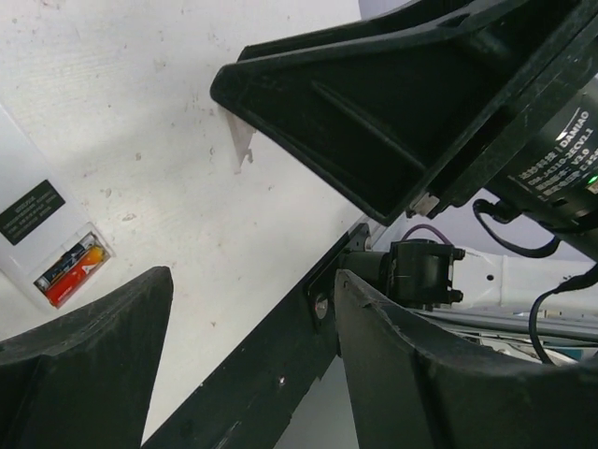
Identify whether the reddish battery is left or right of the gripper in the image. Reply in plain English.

The lateral correction needed for the reddish battery is to the left.

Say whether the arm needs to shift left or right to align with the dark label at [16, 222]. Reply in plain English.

With respect to the fingers, the dark label at [16, 222] is located on the left.

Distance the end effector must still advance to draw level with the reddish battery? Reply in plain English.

The reddish battery lies ahead of the gripper tips, along the gripper axis, by 1.5 inches.

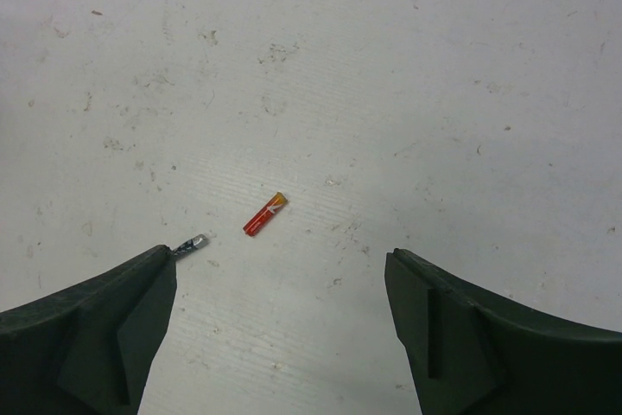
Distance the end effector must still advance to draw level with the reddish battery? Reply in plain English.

The reddish battery lies ahead of the gripper tips, along the gripper axis, by 4.7 inches.

